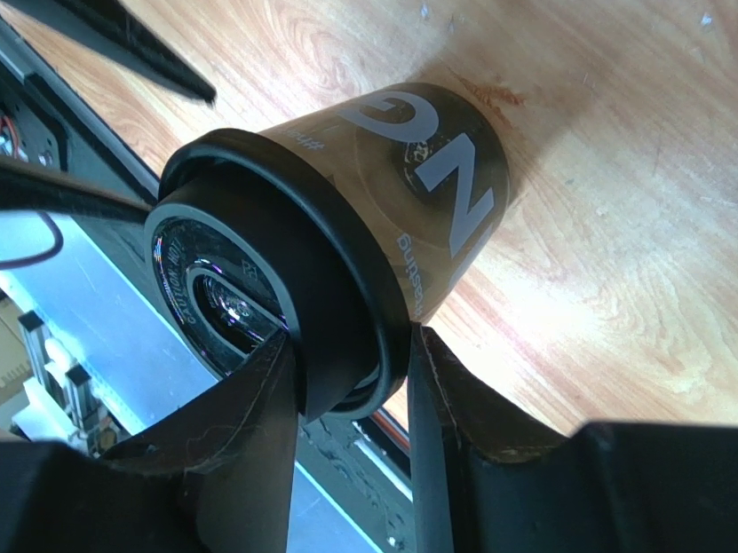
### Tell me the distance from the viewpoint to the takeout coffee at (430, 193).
About 15.6 centimeters

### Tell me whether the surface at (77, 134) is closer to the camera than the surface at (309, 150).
No

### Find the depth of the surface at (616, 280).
About 19.8 centimeters

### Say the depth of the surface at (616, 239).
About 19.0 centimeters

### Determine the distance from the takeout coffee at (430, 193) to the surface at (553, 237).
About 6.9 centimeters

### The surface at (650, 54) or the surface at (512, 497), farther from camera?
The surface at (650, 54)

